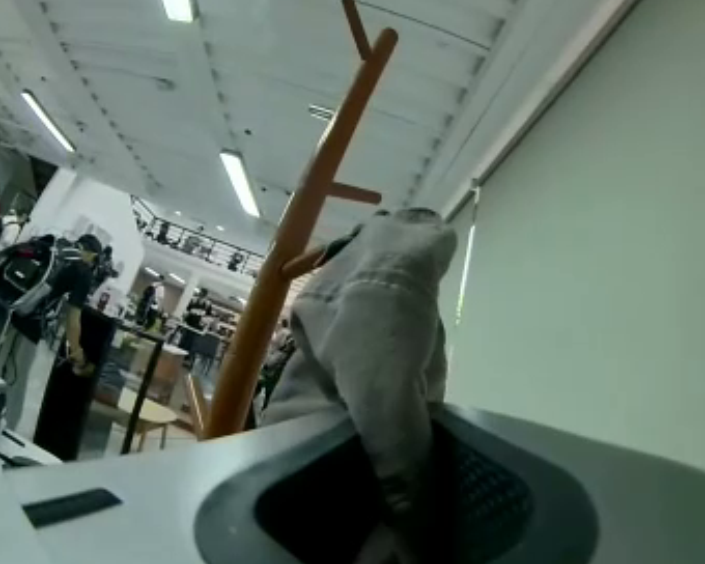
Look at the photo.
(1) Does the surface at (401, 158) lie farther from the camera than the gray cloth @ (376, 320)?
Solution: yes
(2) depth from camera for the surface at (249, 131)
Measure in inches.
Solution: 105.4
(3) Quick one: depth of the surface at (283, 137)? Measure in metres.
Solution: 2.629
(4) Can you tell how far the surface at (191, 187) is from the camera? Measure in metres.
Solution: 3.919
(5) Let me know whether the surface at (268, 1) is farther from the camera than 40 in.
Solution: yes
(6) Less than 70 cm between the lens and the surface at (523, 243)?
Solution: no
